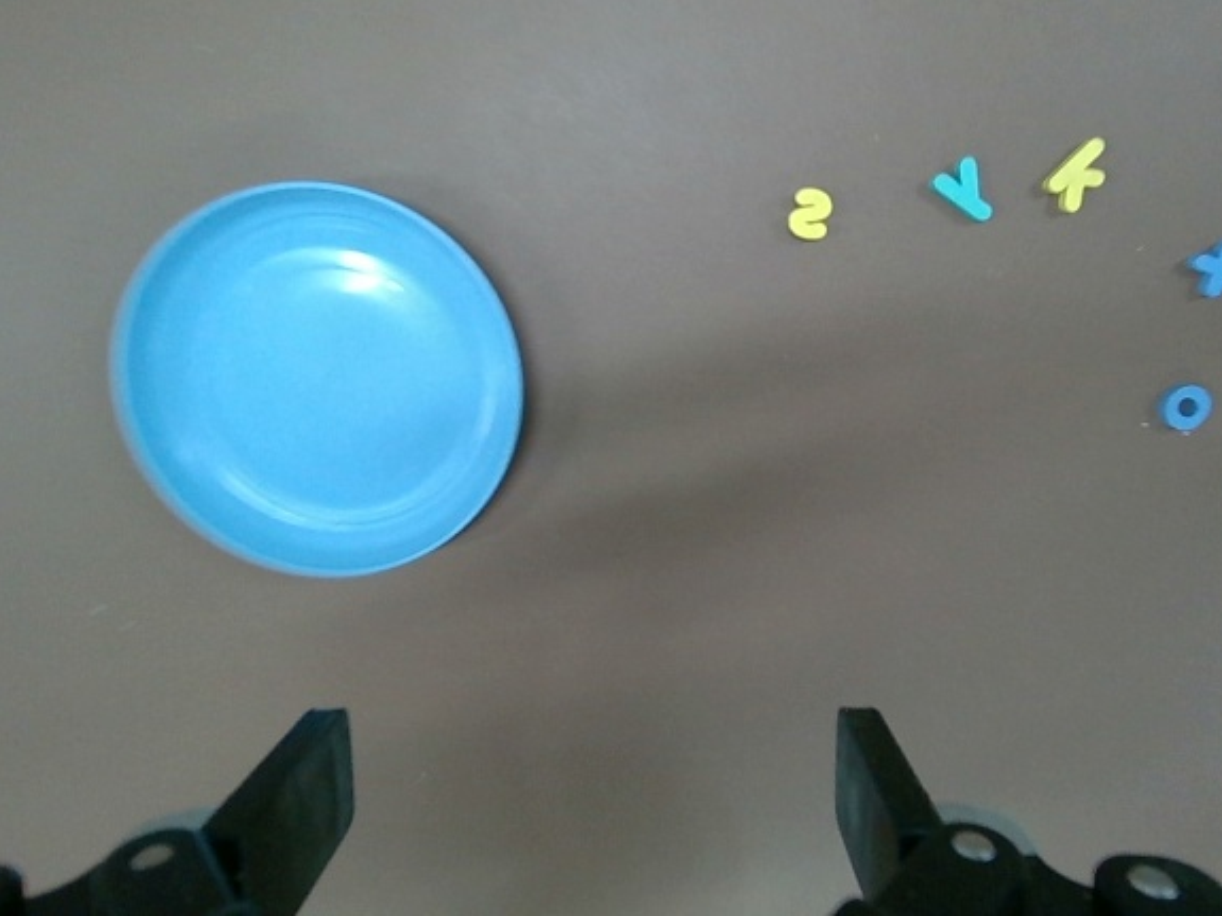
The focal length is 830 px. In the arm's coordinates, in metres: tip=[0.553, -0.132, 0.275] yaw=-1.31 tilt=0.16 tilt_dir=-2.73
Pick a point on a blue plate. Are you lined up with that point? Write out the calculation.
Blue plate: pixel (319, 381)
Spot straight below the gripper: (616, 405)
Gap right in the image ≈ -0.152 m
Gap up in the image ≈ 0.018 m
Image right, in the arm's axes = (cos(yaw), sin(yaw)) = (cos(-1.31), sin(-1.31)) = (0.258, -0.966)
Image up, in the arm's axes = (-sin(yaw), cos(yaw)) = (0.966, 0.258)
Move = gap right × image right + gap up × image up = -0.152 × (0.258, -0.966) + 0.018 × (0.966, 0.258) = (-0.022, 0.151) m
Goal = tip + move = (0.553, -0.132) + (-0.022, 0.151) = (0.531, 0.019) m
Length of the move = √((-0.022)² + 0.151²) = 0.153 m
Lined up (within 0.02 m)? 0.153 ≥ 0.02, so no
